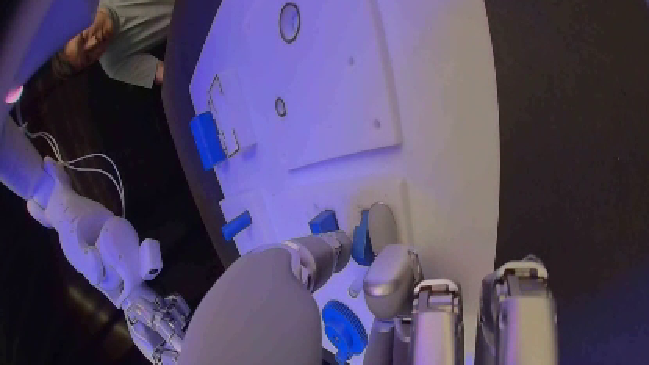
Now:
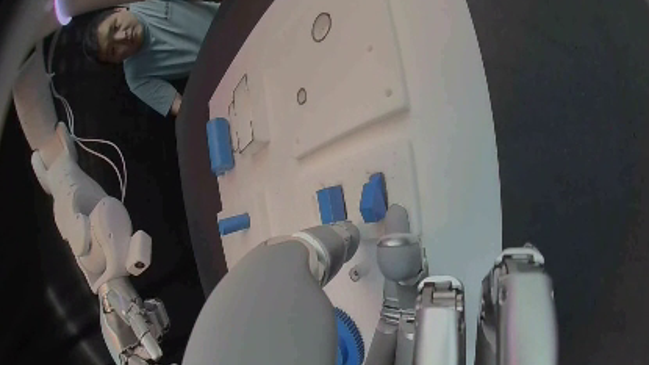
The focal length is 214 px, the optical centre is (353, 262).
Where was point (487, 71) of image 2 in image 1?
[502, 111]
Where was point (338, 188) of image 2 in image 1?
[331, 214]
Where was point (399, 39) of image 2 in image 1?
[389, 48]
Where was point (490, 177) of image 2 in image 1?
[488, 235]
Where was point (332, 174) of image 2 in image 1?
[324, 194]
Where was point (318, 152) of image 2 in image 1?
[307, 167]
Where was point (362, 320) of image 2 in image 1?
[362, 314]
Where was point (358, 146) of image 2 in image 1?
[348, 171]
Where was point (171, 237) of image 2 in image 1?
[178, 204]
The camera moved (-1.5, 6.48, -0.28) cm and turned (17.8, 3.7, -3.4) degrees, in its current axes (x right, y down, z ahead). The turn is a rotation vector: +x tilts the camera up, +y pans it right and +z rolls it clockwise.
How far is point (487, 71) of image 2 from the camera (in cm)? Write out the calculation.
Match in image 1: (502, 111)
Lens distortion: too large to triangulate
Depth ≈ 9.1 cm
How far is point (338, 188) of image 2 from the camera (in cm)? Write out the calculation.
Match in image 1: (331, 214)
Lens distortion: too large to triangulate
Depth ≈ 16.0 cm
